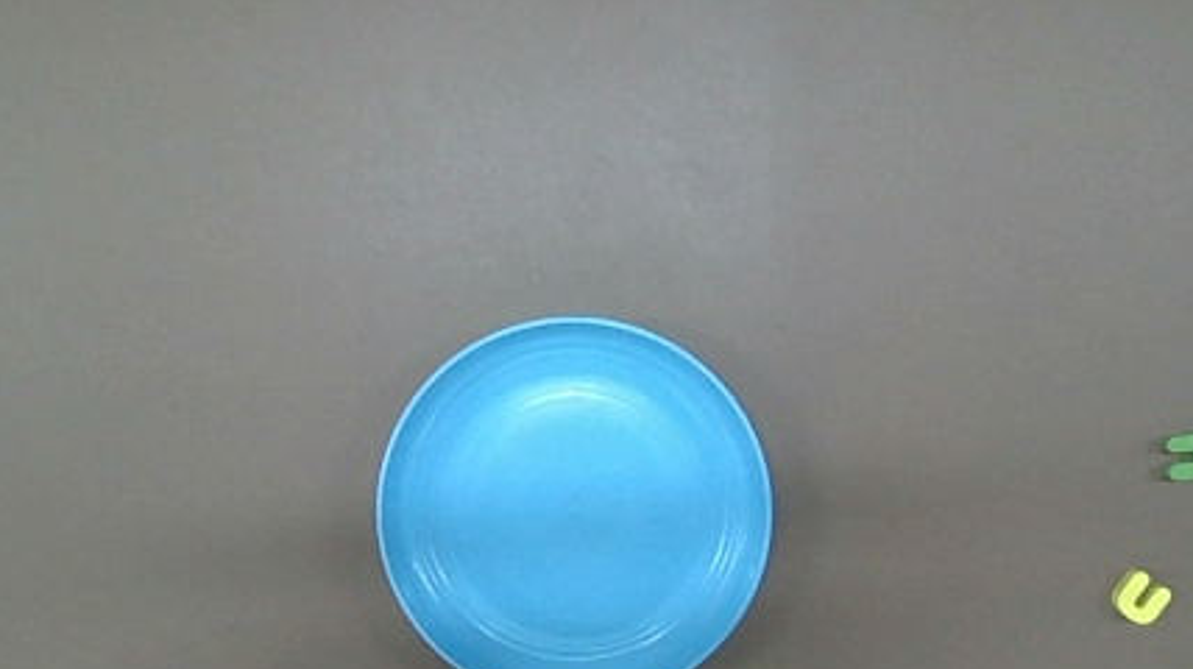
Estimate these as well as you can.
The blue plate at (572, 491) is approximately 196 millimetres in width.
